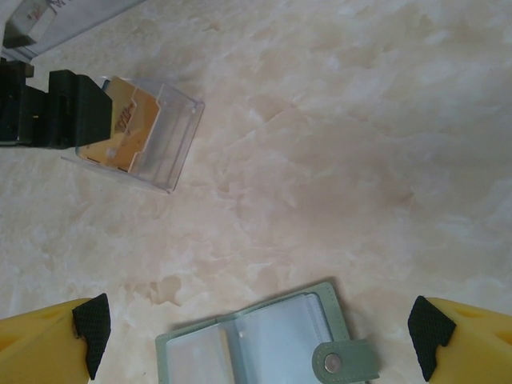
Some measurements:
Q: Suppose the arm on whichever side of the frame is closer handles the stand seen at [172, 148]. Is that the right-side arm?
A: No
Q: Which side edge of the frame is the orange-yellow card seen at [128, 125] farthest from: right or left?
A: Right
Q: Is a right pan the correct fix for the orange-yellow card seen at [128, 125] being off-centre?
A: No
